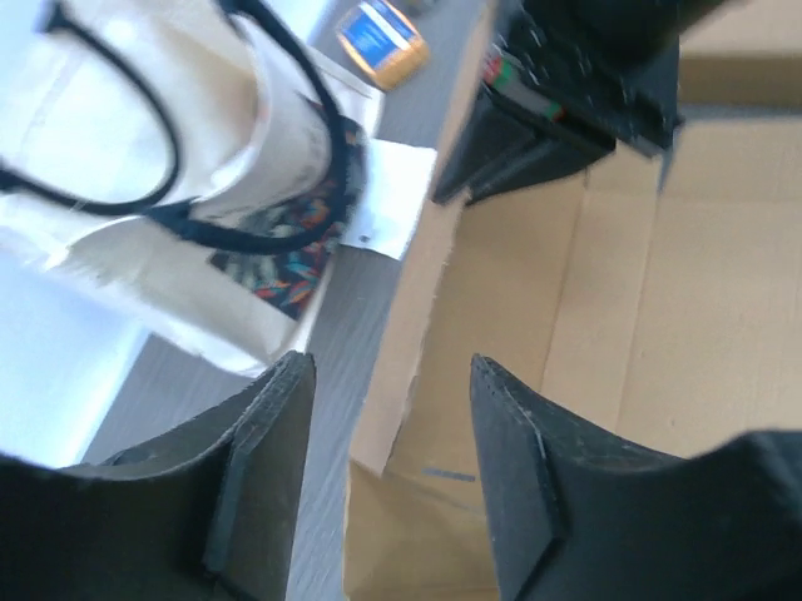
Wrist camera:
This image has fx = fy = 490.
### Were the box @ (644, 306) exchanged with an item placed at the very middle of the picture, in which direction, right or left, would the item be carried?
right

### After mirroring the image left-to-right, is the box @ (644, 306) on the left or right side?
left

